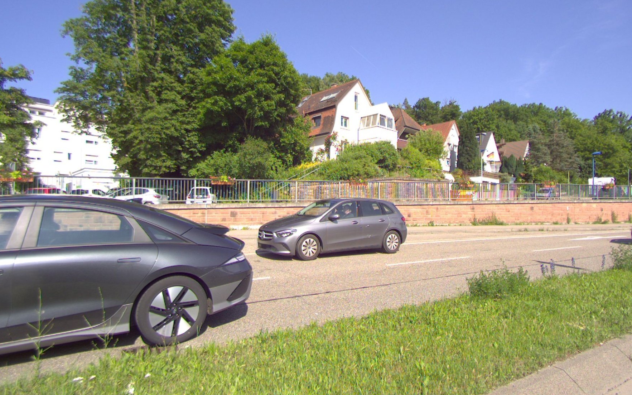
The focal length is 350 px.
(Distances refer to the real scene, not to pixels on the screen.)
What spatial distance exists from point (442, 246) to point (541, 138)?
71.9 metres

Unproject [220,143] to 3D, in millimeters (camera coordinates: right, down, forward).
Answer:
(-9390, -5061, 34653)

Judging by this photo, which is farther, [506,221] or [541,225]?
[506,221]

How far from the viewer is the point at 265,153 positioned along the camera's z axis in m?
23.9

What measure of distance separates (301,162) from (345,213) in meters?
20.1

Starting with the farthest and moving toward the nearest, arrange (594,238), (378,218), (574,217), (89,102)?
1. (89,102)
2. (574,217)
3. (594,238)
4. (378,218)

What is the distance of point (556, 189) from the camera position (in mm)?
23590

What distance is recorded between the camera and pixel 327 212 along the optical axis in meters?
9.09

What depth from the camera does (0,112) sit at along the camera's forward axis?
535 inches

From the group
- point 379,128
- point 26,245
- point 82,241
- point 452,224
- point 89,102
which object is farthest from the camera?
point 379,128

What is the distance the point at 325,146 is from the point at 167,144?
12496mm

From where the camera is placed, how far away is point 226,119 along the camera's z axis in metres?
28.7

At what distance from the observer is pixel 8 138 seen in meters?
13.6

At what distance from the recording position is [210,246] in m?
3.84

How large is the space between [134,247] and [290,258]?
210 inches

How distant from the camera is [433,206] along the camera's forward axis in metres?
19.6

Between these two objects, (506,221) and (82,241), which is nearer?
(82,241)

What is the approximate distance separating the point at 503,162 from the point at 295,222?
62.5 m

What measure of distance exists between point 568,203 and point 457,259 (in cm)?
2029

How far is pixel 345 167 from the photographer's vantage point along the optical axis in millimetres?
25161

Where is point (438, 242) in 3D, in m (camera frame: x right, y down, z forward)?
(4.25, 1.49, 12.20)

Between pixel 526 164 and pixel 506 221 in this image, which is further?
pixel 526 164

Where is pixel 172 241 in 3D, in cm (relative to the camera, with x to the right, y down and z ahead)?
(-152, 45, 371)
